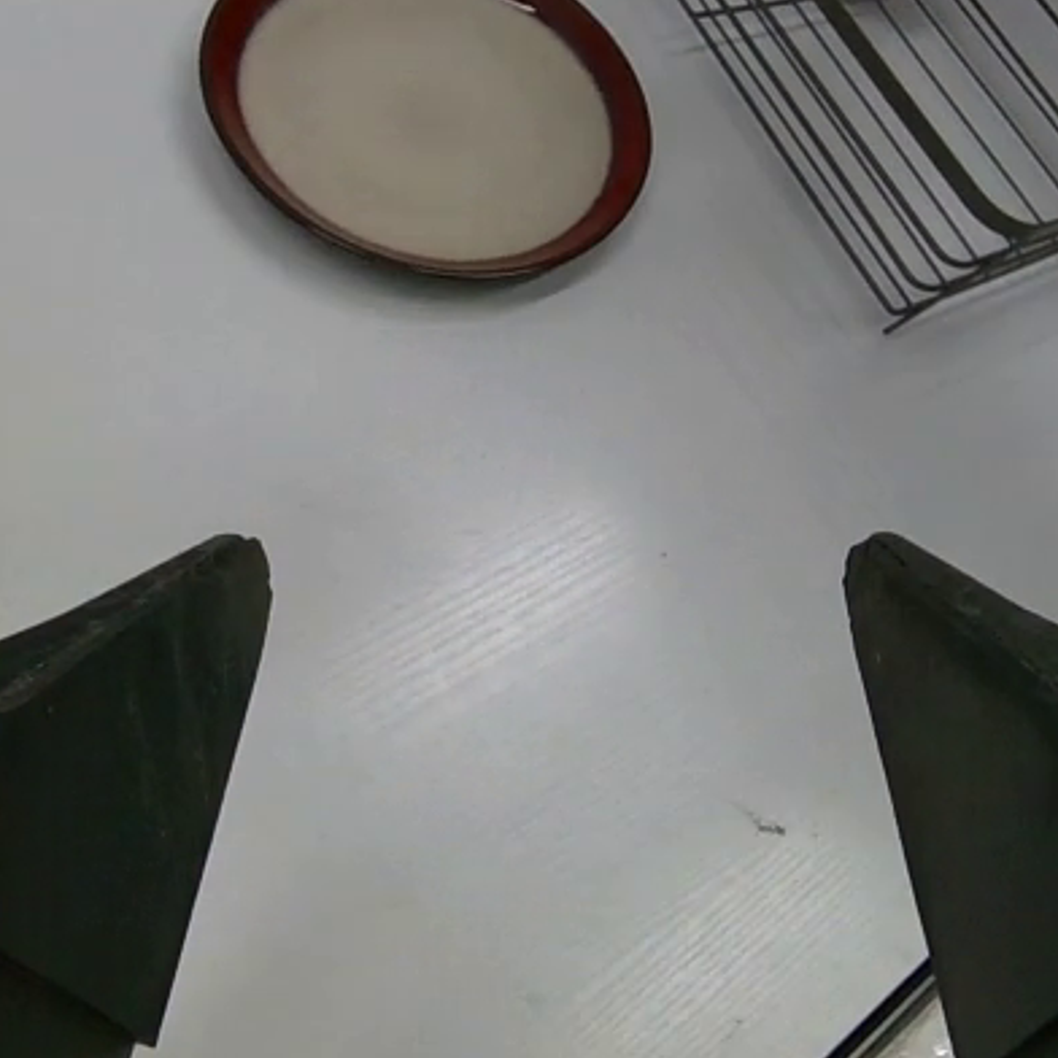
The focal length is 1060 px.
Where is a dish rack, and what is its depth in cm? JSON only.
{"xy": [978, 120], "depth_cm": 62.2}
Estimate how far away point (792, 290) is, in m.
0.514
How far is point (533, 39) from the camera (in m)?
0.523
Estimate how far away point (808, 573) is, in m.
0.447
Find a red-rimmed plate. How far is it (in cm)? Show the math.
Pixel: (425, 103)
Edge pixels: (205, 27), (646, 174)
Span in pixels = √((646 − 205)² + (174 − 27)²) = 465 px
Actual span ≈ 20.1 cm
Distance = focal length × actual span / span in pixels = 1060 × 20.1 / 465 = 45.8 cm
